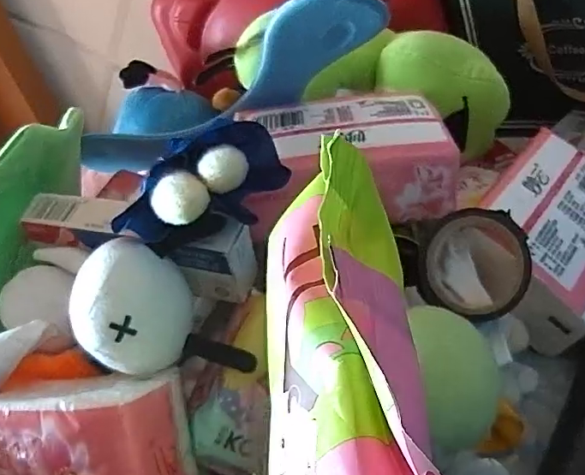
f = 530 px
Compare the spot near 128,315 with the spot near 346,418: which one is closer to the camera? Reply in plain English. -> It's the spot near 346,418.
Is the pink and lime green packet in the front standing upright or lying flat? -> The packet is upright, with its pointed top edge facing up.
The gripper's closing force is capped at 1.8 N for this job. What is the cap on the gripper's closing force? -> The closing force is capped at 1.8 N.
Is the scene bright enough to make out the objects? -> Yes, the scene is lit well enough to make out the objects, though some areas are in shadow.
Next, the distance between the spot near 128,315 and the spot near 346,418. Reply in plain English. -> Around 5.9 inches.
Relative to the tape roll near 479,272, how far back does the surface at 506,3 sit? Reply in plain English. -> by 5.8 inches
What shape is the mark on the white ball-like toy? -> A cross, like an X
